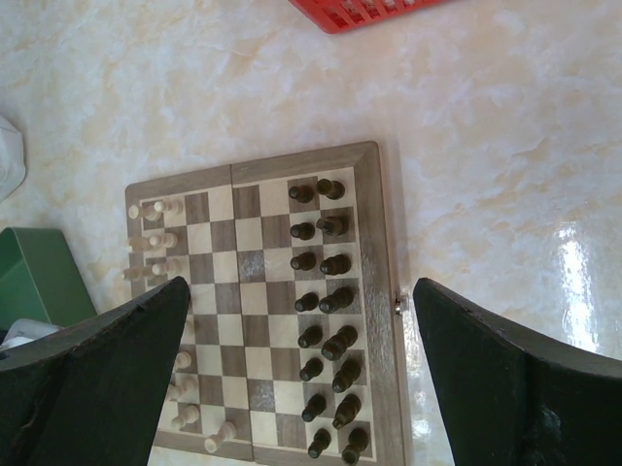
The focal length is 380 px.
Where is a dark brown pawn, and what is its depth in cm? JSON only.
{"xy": [316, 405], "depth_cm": 32.9}
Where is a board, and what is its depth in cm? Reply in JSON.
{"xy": [236, 247], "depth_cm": 36.9}
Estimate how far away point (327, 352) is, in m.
0.287
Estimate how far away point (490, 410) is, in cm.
8.9
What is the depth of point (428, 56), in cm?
32.7
